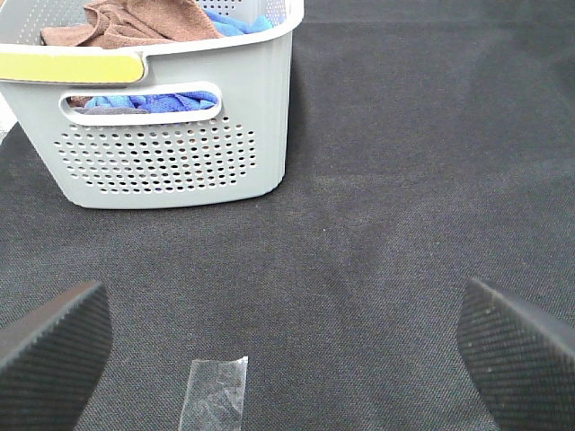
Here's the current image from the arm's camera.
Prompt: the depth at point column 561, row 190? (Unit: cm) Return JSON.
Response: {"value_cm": 46.6}

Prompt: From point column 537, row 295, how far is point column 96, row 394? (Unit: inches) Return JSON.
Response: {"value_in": 14.4}

